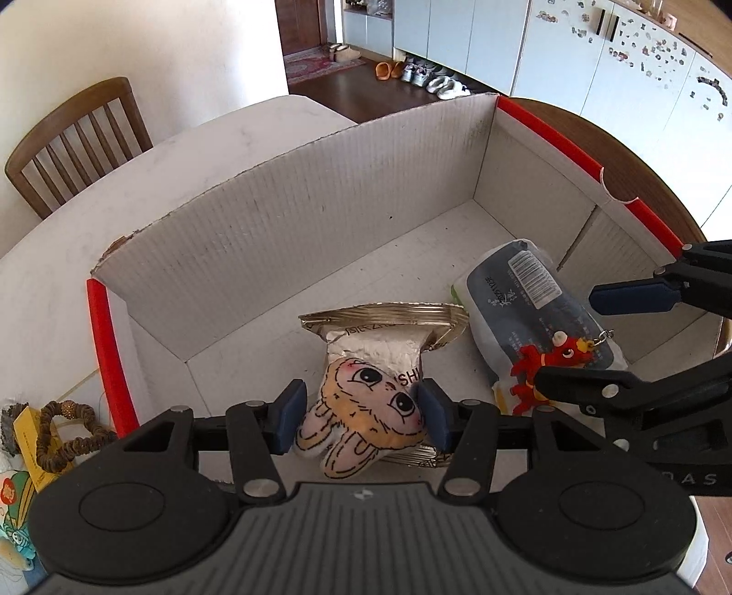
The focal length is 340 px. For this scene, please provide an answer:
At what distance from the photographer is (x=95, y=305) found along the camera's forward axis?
0.119 meters

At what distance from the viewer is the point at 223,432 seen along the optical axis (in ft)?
0.301

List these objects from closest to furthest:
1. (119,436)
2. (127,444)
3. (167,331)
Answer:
(127,444), (119,436), (167,331)

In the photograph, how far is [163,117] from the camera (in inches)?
33.17

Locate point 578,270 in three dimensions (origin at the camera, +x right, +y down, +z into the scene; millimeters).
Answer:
(159, -26, 217)

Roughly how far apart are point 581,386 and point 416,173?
17.1cm

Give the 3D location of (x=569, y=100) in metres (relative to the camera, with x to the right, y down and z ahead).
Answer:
(1.006, -1.000, 1.226)

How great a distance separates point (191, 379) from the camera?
0.205 meters

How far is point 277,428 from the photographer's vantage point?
3.93 inches

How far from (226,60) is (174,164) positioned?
81.8cm

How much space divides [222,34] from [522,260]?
1.127 metres

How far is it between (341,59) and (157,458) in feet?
9.203

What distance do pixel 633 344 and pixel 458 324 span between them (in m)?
0.148

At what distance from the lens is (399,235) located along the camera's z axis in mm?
264

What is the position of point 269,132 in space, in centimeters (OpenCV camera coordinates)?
(-11.1, -20.4, 35.8)

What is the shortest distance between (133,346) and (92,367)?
0.147 m

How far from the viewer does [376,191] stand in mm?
214

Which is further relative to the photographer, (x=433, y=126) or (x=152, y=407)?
(x=433, y=126)

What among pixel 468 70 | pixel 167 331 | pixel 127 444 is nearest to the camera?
pixel 127 444

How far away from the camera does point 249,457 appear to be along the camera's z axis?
0.072 meters

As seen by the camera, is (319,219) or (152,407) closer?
(152,407)

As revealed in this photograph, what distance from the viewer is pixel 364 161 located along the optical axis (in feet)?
0.619

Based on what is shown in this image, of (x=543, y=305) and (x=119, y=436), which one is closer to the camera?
(x=119, y=436)
